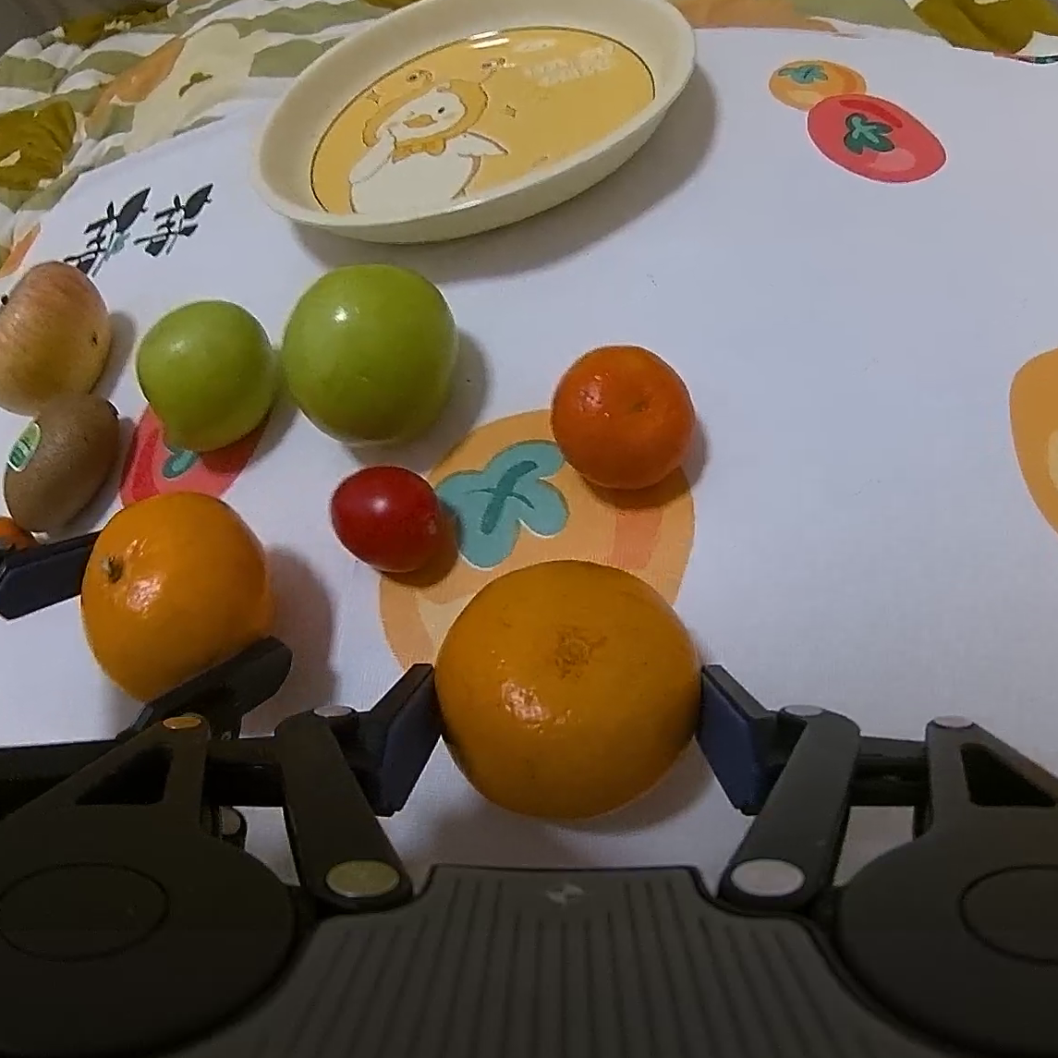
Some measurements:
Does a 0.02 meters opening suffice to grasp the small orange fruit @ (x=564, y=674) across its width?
no

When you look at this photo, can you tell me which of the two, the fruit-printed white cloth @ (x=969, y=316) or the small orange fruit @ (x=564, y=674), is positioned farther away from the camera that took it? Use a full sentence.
Comparing the fruit-printed white cloth @ (x=969, y=316) with the small orange fruit @ (x=564, y=674), the object at greater depth is the fruit-printed white cloth.

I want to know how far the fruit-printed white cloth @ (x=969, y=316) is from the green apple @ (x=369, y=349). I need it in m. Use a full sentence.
The real-world distance between the fruit-printed white cloth @ (x=969, y=316) and the green apple @ (x=369, y=349) is approximately 0.193 meters.

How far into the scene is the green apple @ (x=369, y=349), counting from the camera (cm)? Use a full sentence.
The green apple @ (x=369, y=349) is at a depth of 18.3 centimeters.

